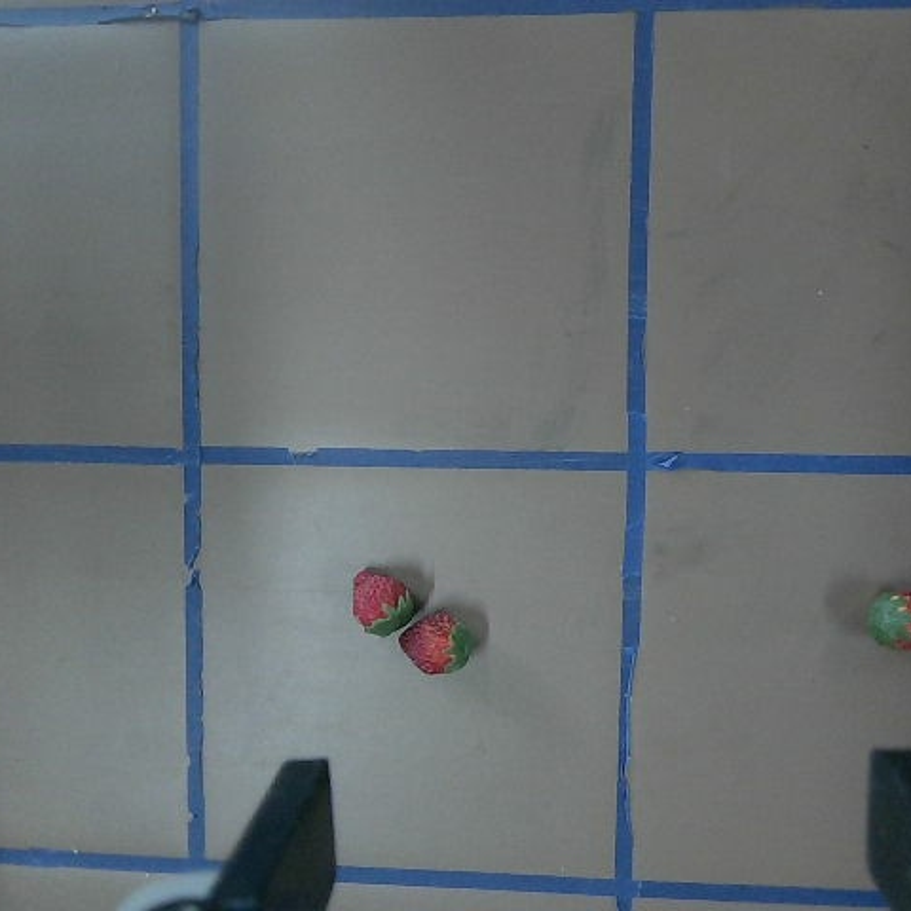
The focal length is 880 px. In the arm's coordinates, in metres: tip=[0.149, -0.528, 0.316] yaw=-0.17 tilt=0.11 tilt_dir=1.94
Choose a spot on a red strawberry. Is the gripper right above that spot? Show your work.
Red strawberry: at (439, 644)
Going straight down, the gripper lands at: (591, 558)
Gap right in the picture ~ -0.080 m
Gap up in the picture ~ -0.039 m
Picture right, in the arm's axes = (cos(yaw), sin(yaw)) = (cos(-0.17), sin(-0.17)) = (0.986, -0.169)
Picture up, in the arm's axes = (-sin(yaw), cos(yaw)) = (0.169, 0.986)
Move = gap right * picture right + gap up * picture up = -0.080 * (0.986, -0.169) + (-0.039) * (0.169, 0.986) = (-0.085, -0.025) m
Goal = tip + move = (0.149, -0.528) + (-0.085, -0.025) = (0.064, -0.553) m
Distance to move = sqrt((-0.085)**2 + (-0.025)**2) = 0.089 m
Lined up (within 0.02 m)? 0.089 >= 0.02, so no
